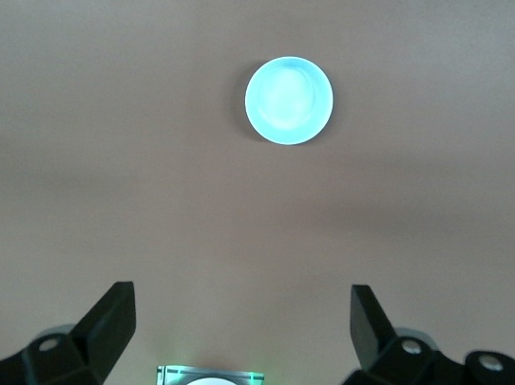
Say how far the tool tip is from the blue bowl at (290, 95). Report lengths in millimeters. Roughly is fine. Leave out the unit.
402

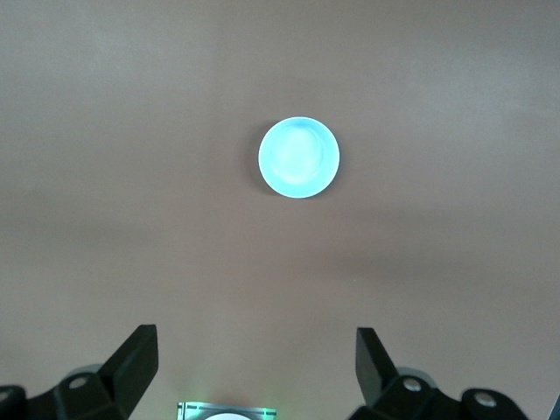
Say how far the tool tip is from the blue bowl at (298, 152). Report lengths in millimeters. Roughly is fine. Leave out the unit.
402

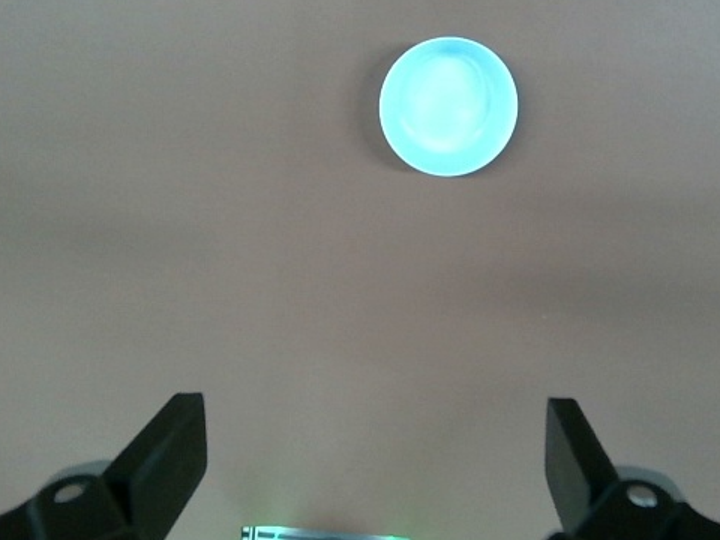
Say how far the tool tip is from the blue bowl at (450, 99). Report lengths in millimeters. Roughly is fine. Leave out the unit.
402

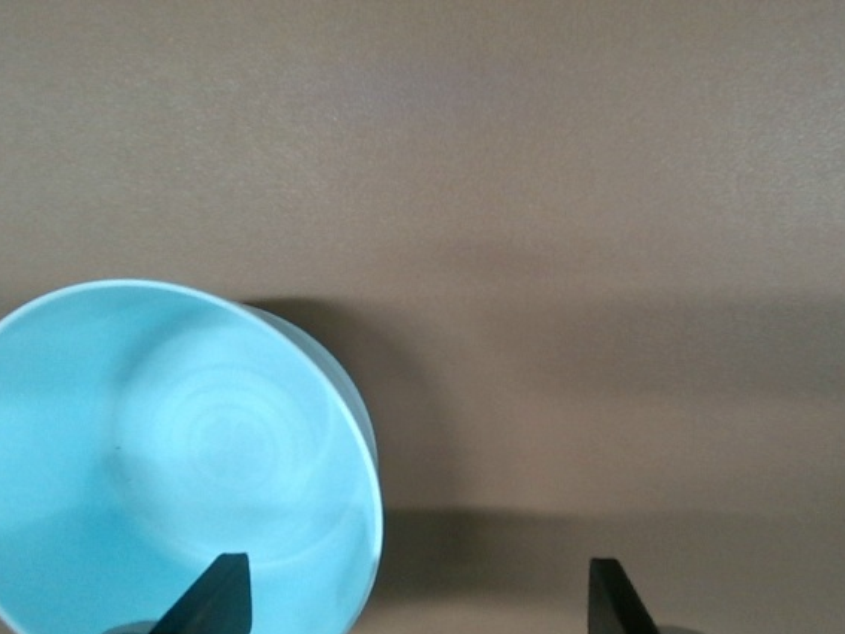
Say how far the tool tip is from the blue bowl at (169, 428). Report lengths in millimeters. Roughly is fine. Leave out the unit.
96

